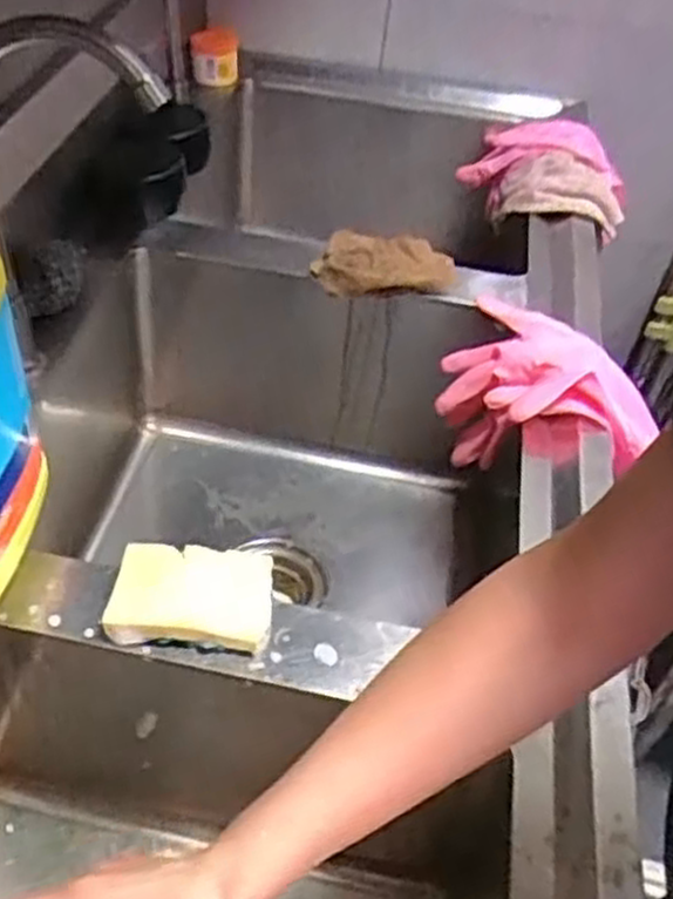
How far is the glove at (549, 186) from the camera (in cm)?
114.7
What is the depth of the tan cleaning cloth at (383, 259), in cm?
91.6
